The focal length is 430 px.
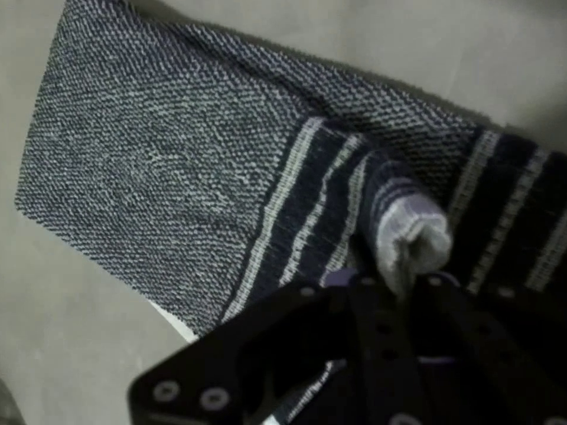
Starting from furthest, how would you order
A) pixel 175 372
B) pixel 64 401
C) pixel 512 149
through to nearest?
pixel 64 401
pixel 512 149
pixel 175 372

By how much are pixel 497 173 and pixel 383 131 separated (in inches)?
1.80

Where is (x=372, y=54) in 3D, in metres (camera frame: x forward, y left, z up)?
(0.194, -0.040, 0.071)

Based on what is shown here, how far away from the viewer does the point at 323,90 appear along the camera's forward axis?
0.189m

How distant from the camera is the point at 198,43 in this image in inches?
8.79

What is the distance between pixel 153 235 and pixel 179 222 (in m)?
0.020

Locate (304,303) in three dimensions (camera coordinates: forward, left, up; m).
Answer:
(0.114, -0.006, -0.024)

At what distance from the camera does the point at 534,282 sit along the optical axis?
0.146 metres

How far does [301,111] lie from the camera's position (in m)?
0.185

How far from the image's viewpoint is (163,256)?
229 millimetres

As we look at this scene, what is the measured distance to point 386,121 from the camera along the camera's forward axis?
0.172m

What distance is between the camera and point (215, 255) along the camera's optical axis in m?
0.210

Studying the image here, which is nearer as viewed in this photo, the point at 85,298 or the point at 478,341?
the point at 478,341

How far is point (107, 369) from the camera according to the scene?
33.5cm

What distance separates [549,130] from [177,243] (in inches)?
6.83

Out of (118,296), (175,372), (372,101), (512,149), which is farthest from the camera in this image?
(118,296)

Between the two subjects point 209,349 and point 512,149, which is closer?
point 209,349

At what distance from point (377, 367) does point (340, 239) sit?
9.0 centimetres

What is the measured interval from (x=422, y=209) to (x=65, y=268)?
316 millimetres

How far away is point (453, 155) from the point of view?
0.158 meters

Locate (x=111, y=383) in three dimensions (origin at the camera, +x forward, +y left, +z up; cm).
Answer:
(33.3, 12.9, -13.0)

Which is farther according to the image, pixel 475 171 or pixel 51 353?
pixel 51 353
